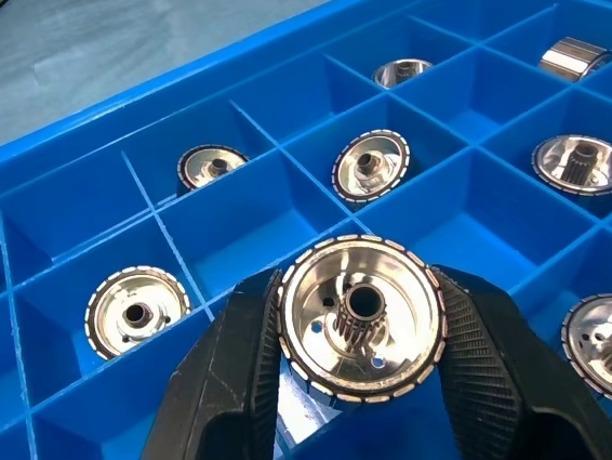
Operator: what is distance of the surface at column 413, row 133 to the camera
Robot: Relative to the camera, the surface at column 413, row 133 sits at a depth of 180 mm.
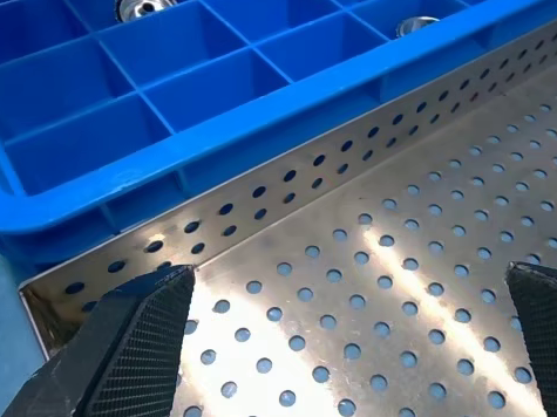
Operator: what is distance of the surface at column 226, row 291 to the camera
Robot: Relative to the camera, the surface at column 226, row 291 sits at a depth of 211 mm.
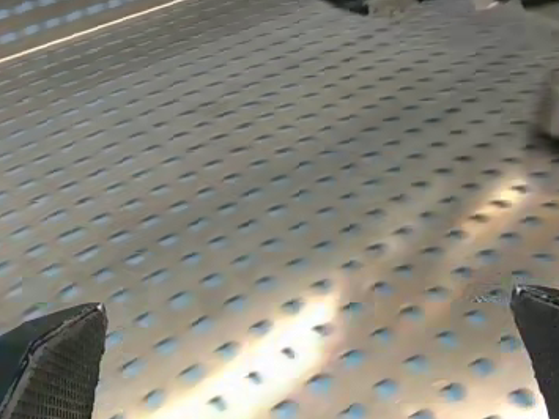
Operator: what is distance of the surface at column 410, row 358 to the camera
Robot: Relative to the camera, the surface at column 410, row 358 sits at a depth of 250 mm.
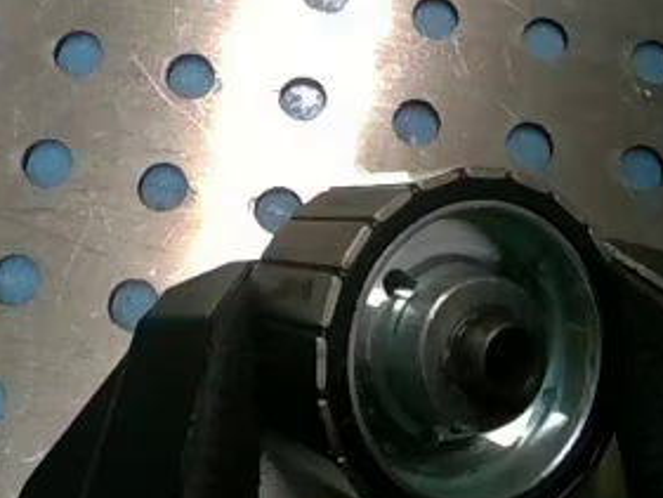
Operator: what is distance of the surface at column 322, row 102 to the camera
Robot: Relative to the camera, the surface at column 322, row 102 sits at a depth of 123 mm.
